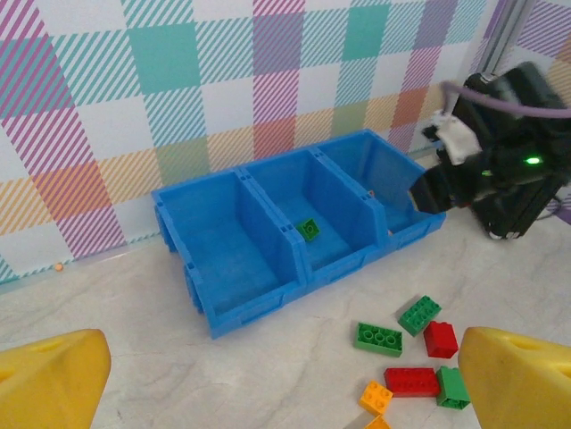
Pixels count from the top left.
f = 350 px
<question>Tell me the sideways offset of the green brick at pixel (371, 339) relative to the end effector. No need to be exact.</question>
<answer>right 0.13 m</answer>
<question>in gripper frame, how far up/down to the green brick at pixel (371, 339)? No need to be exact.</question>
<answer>down 0.30 m</answer>
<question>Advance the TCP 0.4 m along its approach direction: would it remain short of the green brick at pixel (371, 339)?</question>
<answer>no</answer>
